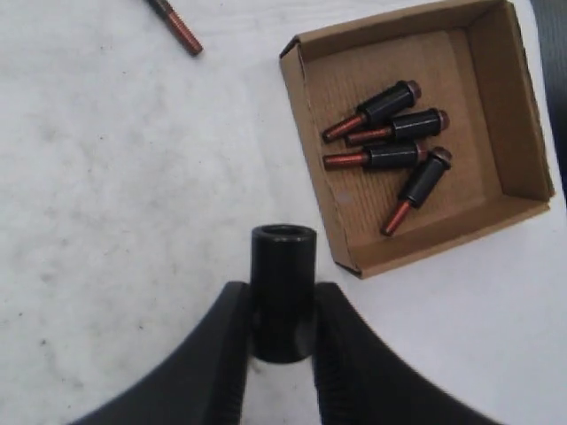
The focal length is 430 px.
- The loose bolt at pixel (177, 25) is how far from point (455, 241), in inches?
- 8.6 in
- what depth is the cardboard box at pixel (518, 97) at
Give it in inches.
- 11.5 in
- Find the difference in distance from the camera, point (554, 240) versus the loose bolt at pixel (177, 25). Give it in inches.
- 3.5 in
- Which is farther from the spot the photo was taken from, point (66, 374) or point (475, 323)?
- point (475, 323)
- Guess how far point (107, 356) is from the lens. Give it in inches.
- 10.4 in
